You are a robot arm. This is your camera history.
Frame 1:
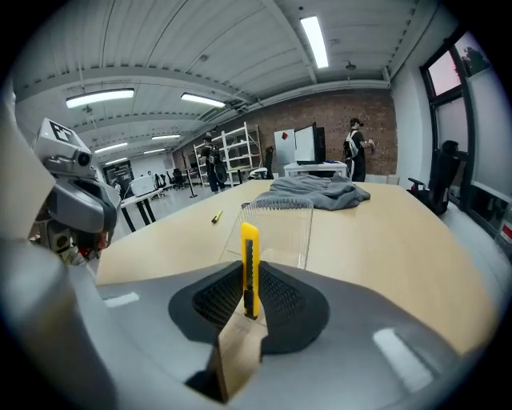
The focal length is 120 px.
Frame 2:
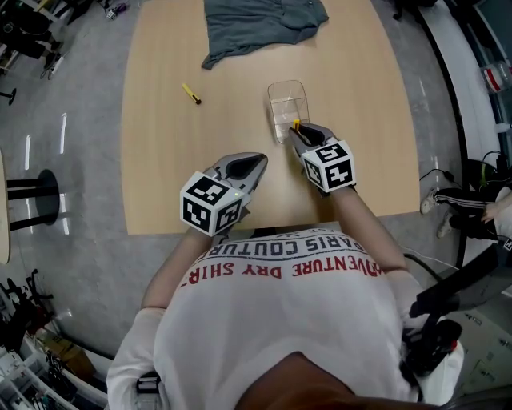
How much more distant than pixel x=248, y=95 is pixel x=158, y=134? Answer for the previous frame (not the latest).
roughly 4.0 feet
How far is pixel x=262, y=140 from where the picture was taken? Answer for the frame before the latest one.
roughly 12.9 feet
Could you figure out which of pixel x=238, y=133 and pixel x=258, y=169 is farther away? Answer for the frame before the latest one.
pixel x=238, y=133
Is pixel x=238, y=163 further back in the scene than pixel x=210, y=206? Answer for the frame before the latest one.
yes
